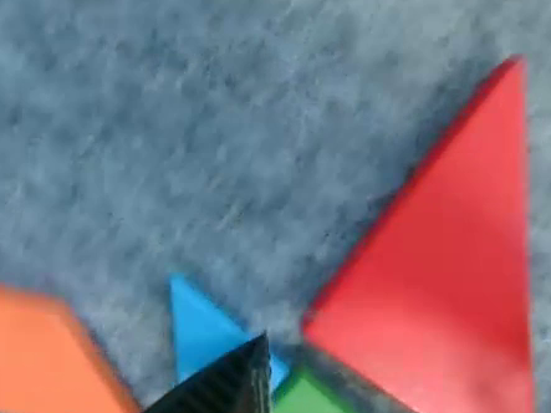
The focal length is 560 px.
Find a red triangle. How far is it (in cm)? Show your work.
Position in the image: (423, 312)
Endpoints: (334, 277), (526, 272)
Size in the image = √((526 − 334)² + (277 − 272)²) = 192 px
Actual size ≈ 3.8 cm
Distance = focal length × actual size / size in the image = 560 × 3.8 / 192 = 11.1 cm
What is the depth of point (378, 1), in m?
0.109
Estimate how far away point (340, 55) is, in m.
0.111
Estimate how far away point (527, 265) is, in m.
0.112
